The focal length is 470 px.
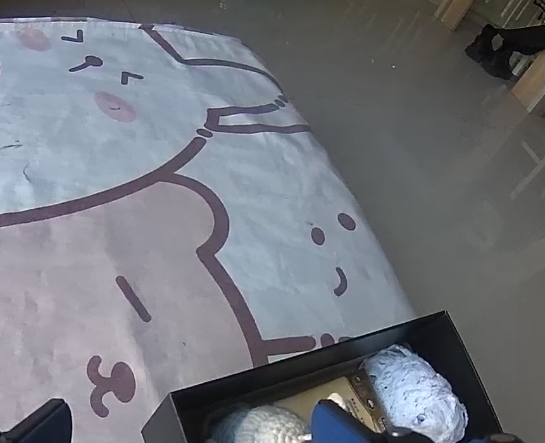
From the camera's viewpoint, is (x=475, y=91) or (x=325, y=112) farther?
(x=475, y=91)

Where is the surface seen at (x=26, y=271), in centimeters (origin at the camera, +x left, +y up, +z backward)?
(15.3, -2.8, -26.6)

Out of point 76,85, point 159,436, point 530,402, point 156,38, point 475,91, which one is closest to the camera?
point 159,436

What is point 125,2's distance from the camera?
0.922 meters

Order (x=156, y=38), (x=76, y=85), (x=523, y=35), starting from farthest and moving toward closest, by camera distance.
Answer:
(x=523, y=35) > (x=156, y=38) > (x=76, y=85)

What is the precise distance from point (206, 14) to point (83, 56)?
0.647m

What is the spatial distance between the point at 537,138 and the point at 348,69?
86.2 centimetres

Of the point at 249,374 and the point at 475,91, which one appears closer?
the point at 249,374

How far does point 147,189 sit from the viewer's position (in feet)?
1.146

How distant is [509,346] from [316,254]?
0.516 meters

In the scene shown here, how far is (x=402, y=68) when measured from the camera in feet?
4.146

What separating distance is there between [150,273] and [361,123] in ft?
2.364

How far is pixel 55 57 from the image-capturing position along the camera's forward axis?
1.371 feet

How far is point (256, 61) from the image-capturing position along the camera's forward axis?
1.806 feet

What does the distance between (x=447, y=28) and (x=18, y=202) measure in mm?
2071

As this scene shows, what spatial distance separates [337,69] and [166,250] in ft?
2.834

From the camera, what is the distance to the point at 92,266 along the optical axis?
0.288 m

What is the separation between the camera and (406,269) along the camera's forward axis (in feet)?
2.294

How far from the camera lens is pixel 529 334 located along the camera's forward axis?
2.460 feet

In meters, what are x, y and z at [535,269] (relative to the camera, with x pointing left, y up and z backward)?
(-0.568, -0.077, -0.900)

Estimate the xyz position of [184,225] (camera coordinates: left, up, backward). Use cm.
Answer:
(6.4, -0.3, -34.0)

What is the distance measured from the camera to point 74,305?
0.265m

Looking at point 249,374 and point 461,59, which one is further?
point 461,59
